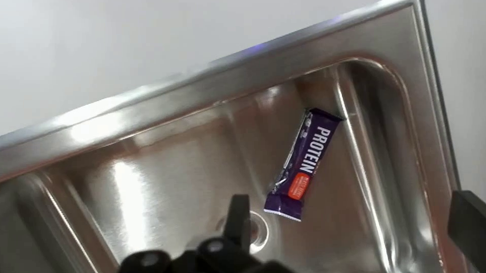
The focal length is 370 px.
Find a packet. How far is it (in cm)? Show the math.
Position in the image: (304, 161)
Endpoints: (281, 215), (323, 111)
Apparent span = √((323 - 281)² + (215 - 111)²) = 112 px
Physical span ≈ 13.5 cm
Distance from the camera = focal length · physical span / apparent span = 370 · 13.5 / 112 = 44.6 cm
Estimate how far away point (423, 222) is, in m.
0.402
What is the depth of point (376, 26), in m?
0.311
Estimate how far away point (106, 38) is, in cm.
30.9
